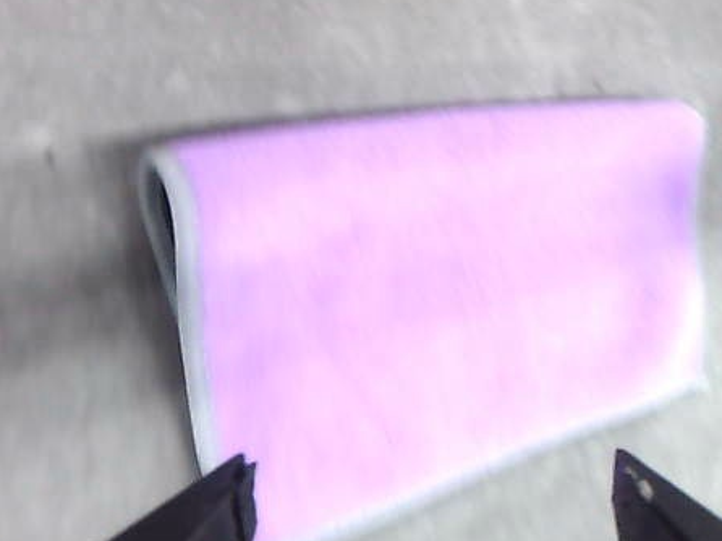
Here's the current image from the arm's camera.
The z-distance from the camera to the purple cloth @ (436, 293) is 25 centimetres.
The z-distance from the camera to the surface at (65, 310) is 20 centimetres.
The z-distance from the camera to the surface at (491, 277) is 27 centimetres.
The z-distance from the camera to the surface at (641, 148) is 31 centimetres.
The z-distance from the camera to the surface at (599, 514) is 29 centimetres.
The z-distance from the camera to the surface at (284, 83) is 24 centimetres.
